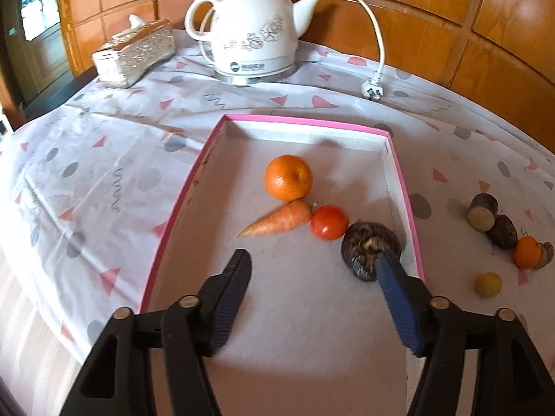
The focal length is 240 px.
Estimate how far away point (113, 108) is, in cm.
30.5
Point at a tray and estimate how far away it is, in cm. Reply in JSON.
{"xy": [314, 352], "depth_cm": 13.9}
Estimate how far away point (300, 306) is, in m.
0.159
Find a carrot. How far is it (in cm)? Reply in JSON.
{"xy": [294, 214], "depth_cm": 18.7}
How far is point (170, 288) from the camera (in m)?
0.149
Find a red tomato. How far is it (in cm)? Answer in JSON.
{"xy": [329, 221], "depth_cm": 18.3}
